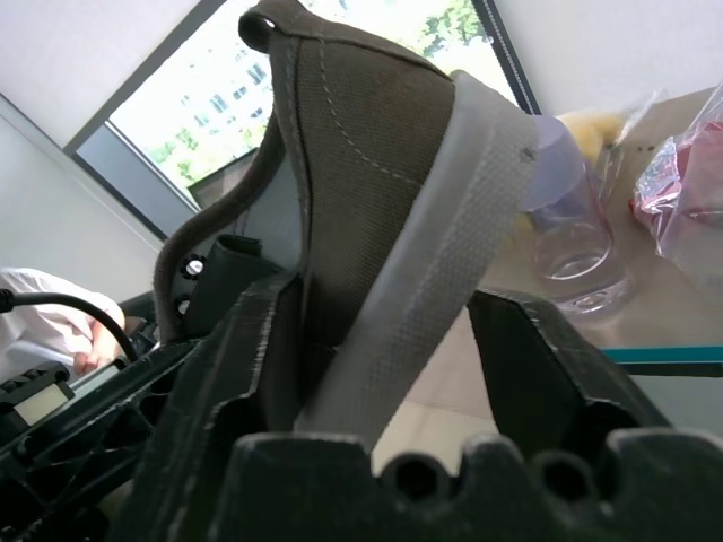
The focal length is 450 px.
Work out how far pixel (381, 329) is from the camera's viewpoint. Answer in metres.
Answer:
0.088 m
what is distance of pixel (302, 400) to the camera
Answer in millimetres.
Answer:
97 mm
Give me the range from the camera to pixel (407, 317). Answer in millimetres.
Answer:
86 mm
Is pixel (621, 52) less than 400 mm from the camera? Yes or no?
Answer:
no
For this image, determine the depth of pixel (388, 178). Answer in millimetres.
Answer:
93 mm
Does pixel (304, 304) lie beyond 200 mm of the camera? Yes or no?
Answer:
no
